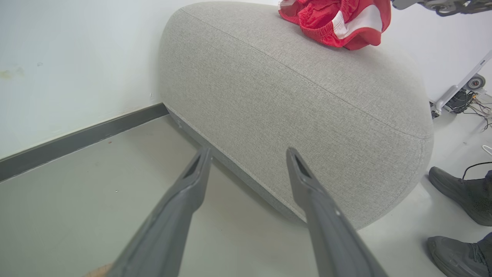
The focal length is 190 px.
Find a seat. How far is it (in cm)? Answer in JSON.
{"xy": [308, 115], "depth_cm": 26.8}
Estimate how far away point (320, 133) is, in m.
0.266
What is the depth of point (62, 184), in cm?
36.2
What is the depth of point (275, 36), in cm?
30.3
